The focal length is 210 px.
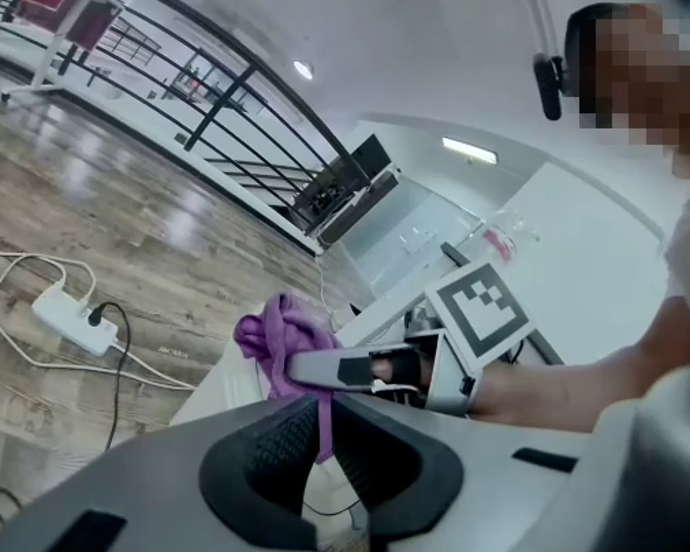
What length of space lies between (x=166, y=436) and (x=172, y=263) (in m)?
0.868

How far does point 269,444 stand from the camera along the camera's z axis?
59 millimetres

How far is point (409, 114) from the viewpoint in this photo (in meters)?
2.399

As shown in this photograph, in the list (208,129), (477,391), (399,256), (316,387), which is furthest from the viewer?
(399,256)

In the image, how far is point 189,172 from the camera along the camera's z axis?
128.0cm

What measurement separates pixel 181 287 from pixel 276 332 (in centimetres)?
69.8

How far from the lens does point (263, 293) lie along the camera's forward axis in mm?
1031

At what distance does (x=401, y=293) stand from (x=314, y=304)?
92.7cm

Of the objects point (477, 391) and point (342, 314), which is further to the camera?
point (342, 314)

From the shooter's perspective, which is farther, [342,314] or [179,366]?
[342,314]

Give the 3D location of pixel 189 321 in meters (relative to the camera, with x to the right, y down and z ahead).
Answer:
(-0.507, 0.143, 0.555)

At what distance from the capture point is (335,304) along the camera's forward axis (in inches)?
71.73

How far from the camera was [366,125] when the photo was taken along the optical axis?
3887 millimetres

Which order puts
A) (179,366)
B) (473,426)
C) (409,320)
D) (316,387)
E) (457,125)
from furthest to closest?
(457,125), (179,366), (409,320), (316,387), (473,426)

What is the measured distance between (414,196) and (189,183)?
423.2cm

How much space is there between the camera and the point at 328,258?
291.5cm

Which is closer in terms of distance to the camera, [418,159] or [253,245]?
[253,245]

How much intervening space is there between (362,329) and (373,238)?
393.2 cm

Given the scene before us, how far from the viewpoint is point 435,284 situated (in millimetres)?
139

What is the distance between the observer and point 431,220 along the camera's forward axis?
3.919 meters

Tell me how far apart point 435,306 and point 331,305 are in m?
1.598

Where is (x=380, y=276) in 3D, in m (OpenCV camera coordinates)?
(0.677, 0.008, 3.942)

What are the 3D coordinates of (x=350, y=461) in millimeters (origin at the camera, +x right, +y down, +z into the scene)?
(5, 93, 82)
